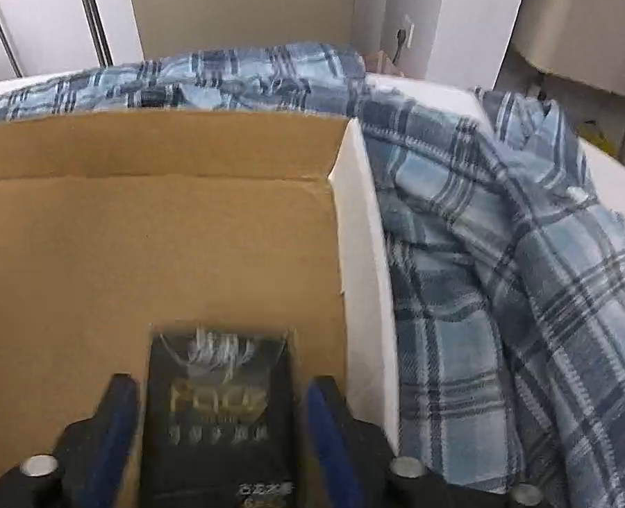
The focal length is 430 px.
### What is the direct line distance between the blue plaid shirt at (496, 264) and the shallow cardboard box at (357, 243)?
Somewhere around 2.5 inches.

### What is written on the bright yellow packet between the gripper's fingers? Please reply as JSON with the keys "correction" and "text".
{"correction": "The packet is black, not bright yellow.", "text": "The large gold word looks like Face."}

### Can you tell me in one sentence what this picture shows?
A robot gripper is positioned around a black packet with gold lettering in a cardboard box, with blue plaid fabric lying beside and behind the box.

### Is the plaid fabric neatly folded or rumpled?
It is rumpled and loosely draped.

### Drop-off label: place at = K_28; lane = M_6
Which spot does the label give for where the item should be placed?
The label says to place it at K_28.

